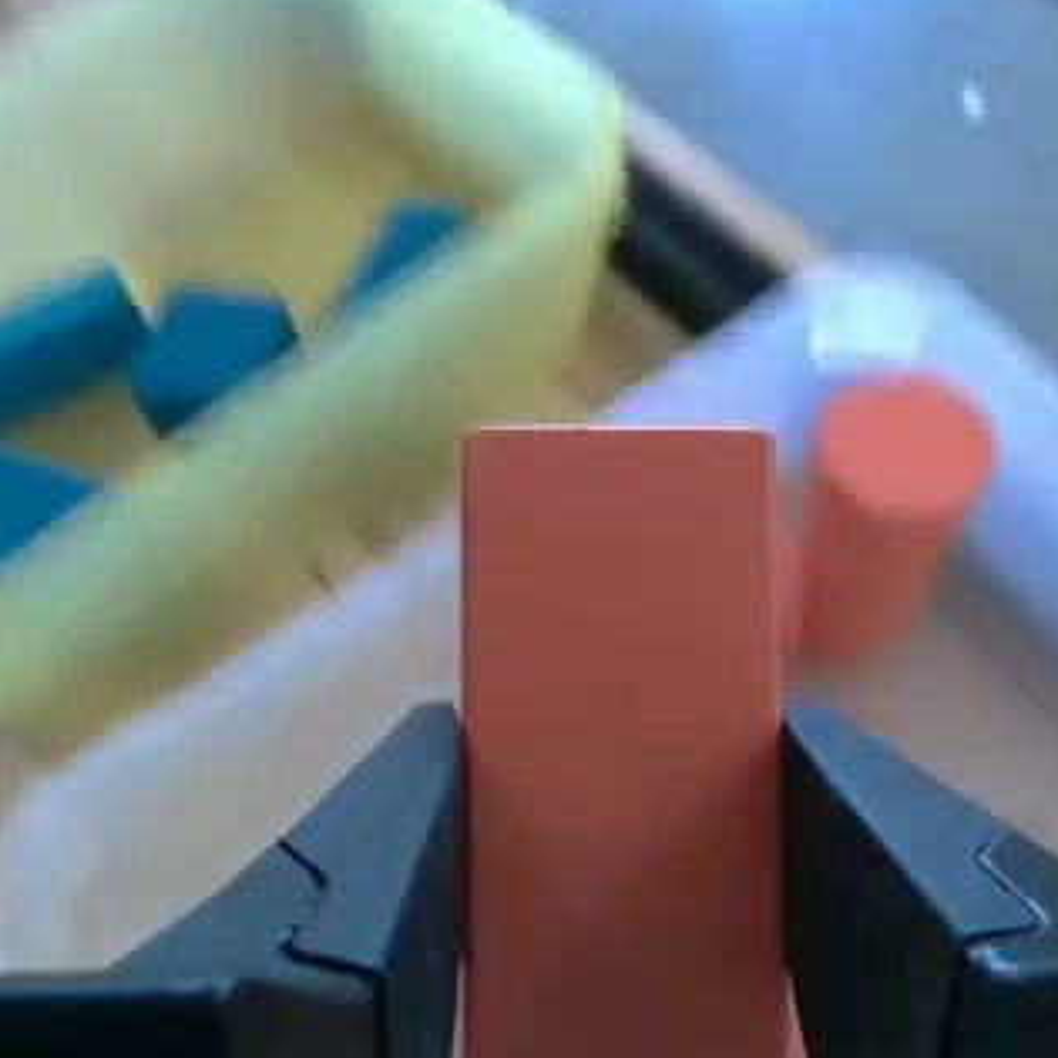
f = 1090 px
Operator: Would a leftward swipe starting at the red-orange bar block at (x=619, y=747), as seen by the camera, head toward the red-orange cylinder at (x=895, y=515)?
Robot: no
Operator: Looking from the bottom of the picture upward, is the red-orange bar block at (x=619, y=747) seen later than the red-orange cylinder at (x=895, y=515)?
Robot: no
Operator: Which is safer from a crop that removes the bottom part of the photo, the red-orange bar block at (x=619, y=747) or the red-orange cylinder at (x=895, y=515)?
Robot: the red-orange cylinder
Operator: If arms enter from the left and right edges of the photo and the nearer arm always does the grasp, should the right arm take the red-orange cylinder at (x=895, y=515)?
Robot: yes
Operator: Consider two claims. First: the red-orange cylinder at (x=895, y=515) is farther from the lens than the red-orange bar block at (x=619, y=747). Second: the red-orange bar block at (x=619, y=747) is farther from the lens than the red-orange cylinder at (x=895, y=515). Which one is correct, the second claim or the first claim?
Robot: the first claim
